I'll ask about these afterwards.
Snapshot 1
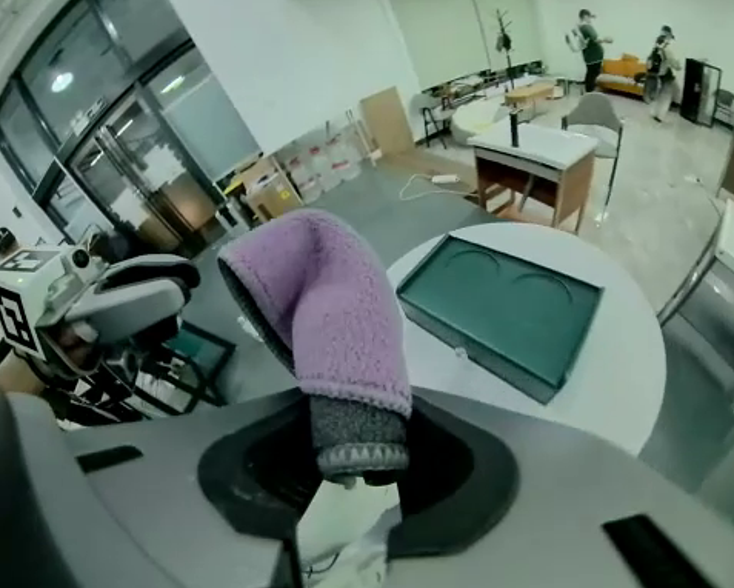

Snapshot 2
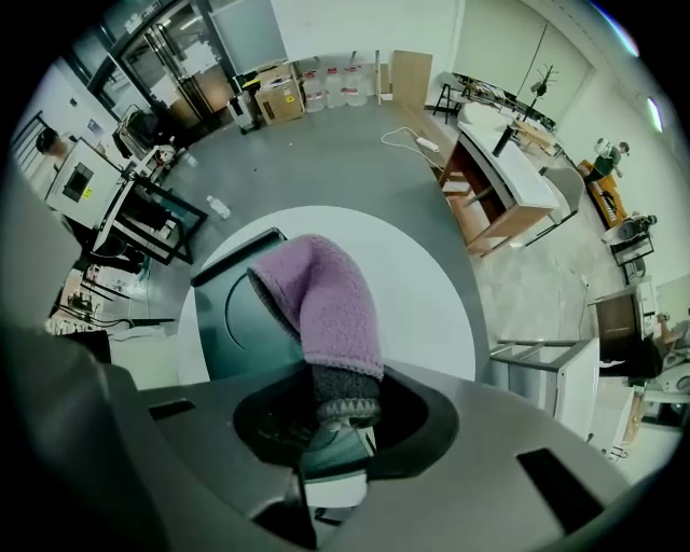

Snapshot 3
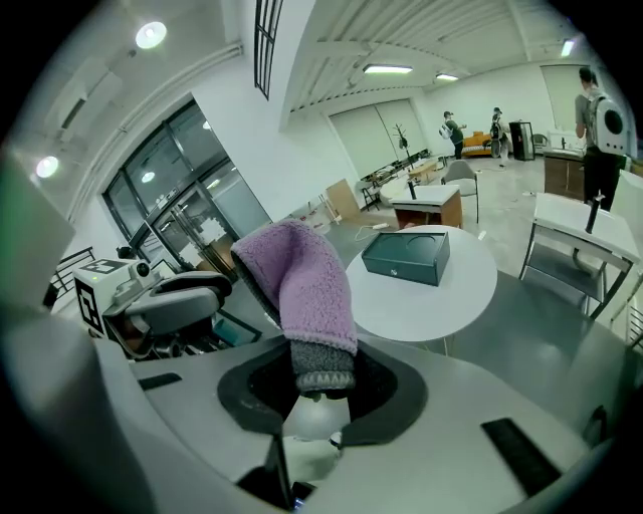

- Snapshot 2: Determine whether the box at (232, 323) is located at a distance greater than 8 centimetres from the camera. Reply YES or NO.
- YES
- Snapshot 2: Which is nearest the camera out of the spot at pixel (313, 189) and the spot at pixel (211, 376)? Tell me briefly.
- the spot at pixel (211, 376)
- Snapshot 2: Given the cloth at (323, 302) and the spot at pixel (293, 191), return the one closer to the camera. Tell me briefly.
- The cloth at (323, 302), it seems.
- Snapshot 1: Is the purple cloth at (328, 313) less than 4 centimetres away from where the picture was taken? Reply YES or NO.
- NO
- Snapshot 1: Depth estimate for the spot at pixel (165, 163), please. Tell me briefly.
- About 225 centimetres from the camera.
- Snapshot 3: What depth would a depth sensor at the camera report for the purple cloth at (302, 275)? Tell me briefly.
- It's about 9 centimetres away.
